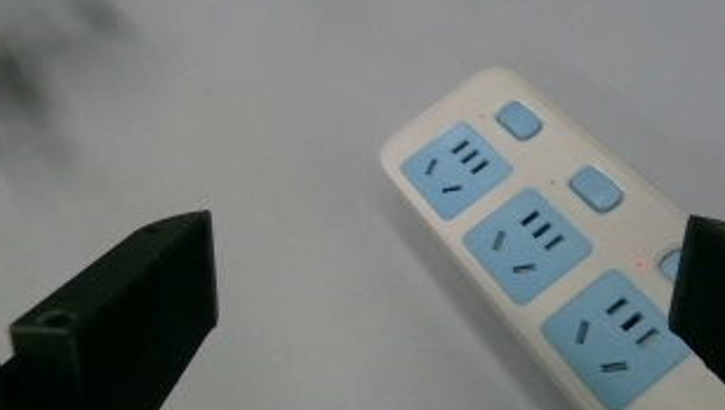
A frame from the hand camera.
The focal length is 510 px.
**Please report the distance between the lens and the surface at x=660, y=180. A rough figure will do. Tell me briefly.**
It's about 20 centimeters away.

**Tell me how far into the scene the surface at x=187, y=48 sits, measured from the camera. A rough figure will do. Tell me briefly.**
I'd estimate 33 centimeters.

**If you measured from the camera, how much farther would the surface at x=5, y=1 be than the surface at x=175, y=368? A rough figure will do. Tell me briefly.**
The surface at x=5, y=1 sits 35 centimeters further back.

